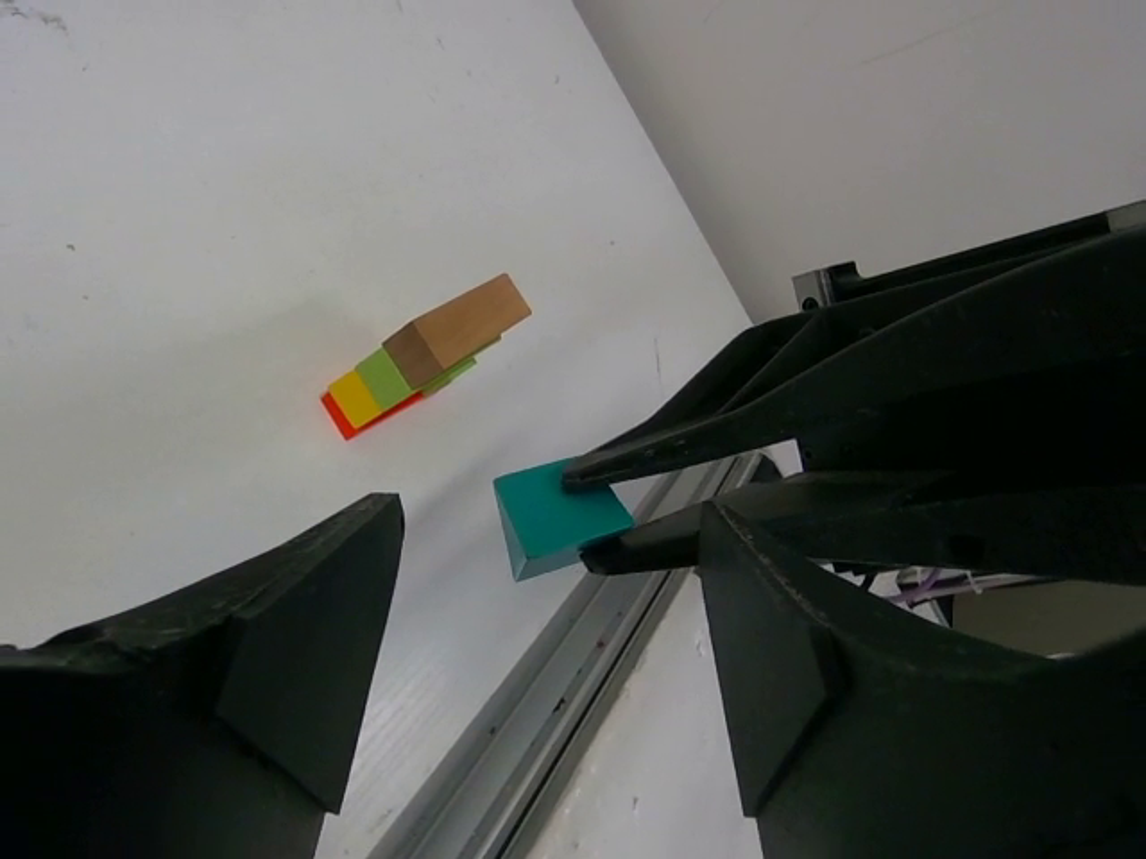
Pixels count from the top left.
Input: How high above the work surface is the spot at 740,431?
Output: Its height is 23.3 cm.
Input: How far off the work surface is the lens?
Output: It's 30.1 cm up.
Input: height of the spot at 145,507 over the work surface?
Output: It's 0.0 cm up.
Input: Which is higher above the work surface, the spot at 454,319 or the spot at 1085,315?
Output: The spot at 1085,315 is higher.
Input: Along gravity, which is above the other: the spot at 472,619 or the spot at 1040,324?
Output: It's the spot at 1040,324.
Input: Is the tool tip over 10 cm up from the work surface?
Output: Yes.
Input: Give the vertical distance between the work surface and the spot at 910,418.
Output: Its height is 25.8 cm.
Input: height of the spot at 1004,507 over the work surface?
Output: It's 27.2 cm up.
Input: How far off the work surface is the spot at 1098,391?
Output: Its height is 29.4 cm.
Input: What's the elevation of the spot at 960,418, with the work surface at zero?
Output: Its height is 26.9 cm.
